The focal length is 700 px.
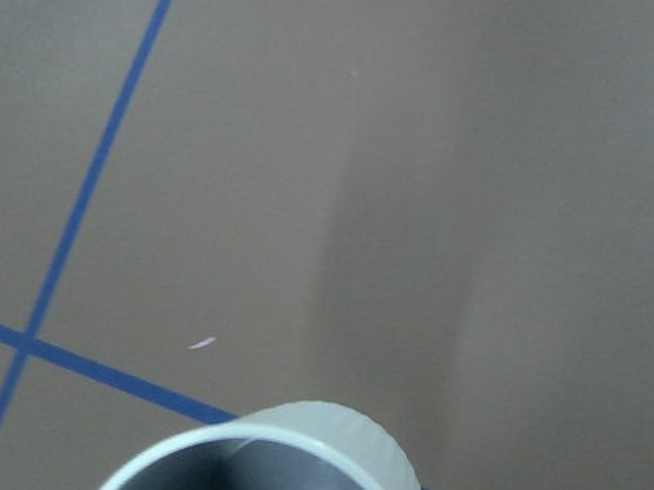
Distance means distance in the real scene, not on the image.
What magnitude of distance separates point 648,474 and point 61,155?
0.40 meters

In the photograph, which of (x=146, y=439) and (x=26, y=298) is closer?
(x=146, y=439)

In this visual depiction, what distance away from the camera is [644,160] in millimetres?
354

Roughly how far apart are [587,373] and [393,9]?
242mm

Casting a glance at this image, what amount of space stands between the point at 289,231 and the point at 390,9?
0.15m

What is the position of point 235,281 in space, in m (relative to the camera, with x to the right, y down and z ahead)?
(-0.053, 0.021, 0.414)

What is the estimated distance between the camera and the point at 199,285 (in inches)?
16.60

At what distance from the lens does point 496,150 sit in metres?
0.38

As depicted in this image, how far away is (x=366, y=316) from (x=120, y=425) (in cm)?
15.8

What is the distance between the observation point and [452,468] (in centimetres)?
34.5

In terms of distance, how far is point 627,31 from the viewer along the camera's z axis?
1.230 ft

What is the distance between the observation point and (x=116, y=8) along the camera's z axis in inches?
19.69

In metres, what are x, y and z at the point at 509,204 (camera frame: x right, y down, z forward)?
(0.098, -0.022, 0.371)

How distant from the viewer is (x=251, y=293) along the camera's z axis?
0.41 metres

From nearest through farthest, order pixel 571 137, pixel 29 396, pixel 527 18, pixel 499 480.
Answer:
pixel 499 480
pixel 571 137
pixel 527 18
pixel 29 396

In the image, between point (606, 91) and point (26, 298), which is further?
point (26, 298)

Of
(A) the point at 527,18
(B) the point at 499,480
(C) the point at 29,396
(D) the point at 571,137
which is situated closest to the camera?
(B) the point at 499,480

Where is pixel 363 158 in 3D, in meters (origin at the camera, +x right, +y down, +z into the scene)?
(0.021, -0.050, 0.407)

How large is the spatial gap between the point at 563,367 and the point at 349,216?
0.14m

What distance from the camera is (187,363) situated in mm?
411

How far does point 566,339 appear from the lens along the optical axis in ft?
1.13

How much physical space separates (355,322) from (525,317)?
0.09 meters

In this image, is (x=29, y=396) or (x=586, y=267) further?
(x=29, y=396)
